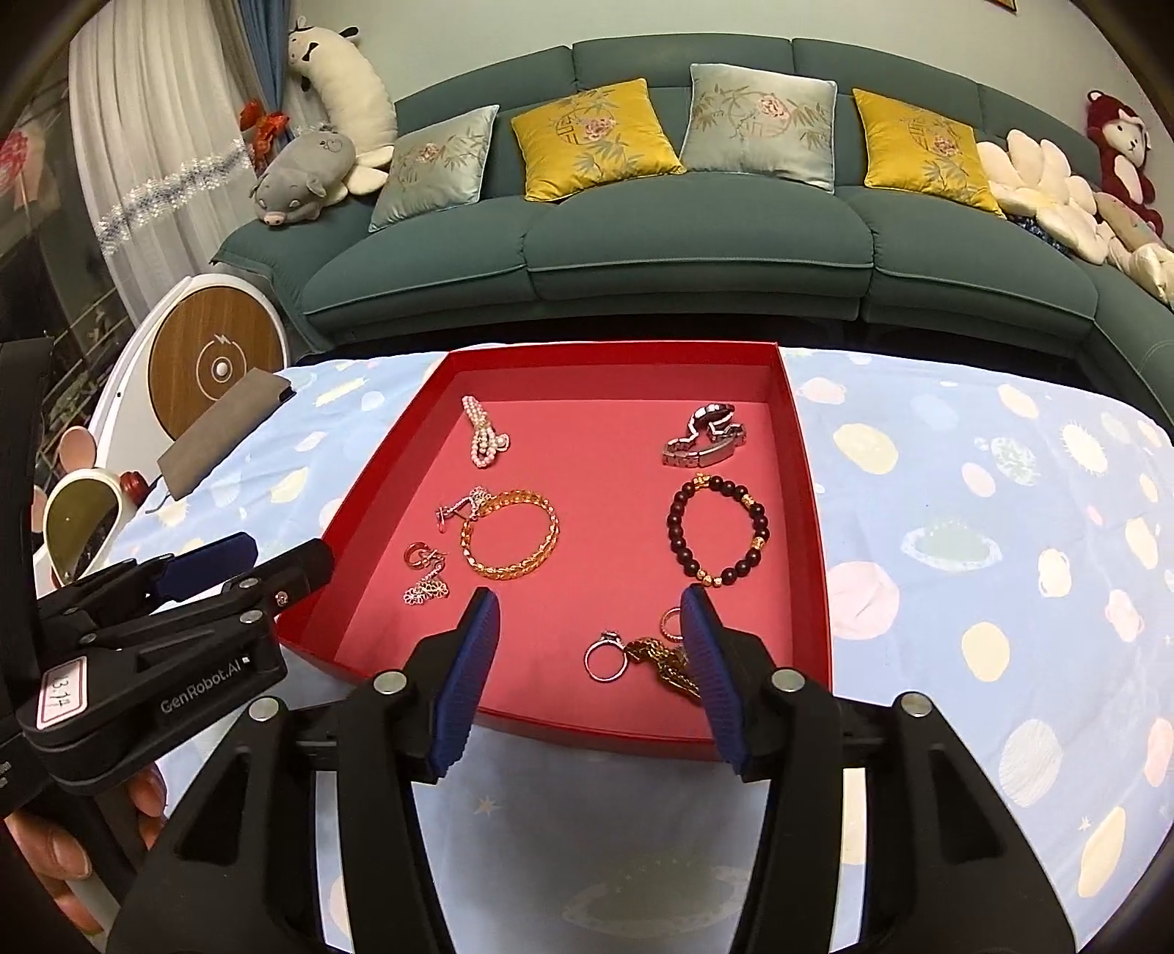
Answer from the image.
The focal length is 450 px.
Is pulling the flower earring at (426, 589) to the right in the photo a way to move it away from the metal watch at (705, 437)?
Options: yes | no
no
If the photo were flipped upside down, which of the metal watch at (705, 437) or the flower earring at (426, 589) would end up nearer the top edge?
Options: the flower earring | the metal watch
the flower earring
